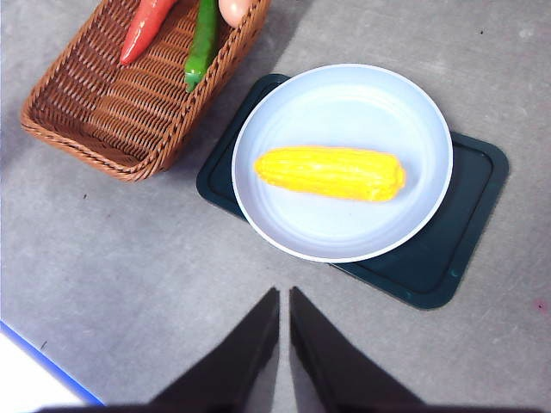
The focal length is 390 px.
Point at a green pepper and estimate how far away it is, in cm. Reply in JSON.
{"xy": [203, 45], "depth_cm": 42.7}
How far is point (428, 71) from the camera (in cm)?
40.1
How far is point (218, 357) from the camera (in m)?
0.079
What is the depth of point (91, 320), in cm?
37.9
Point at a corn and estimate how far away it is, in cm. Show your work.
Location: (337, 172)
Edges: (255, 164), (405, 179)
Apparent size = √((405 - 255)² + (179 - 164)²) = 151 px
Physical size ≈ 13.3 cm
Distance = focal length × physical size / apparent size = 390 × 13.3 / 151 = 34.4 cm
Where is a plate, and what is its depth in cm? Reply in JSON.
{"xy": [364, 107], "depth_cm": 38.9}
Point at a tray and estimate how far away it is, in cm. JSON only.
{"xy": [422, 273], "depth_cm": 32.9}
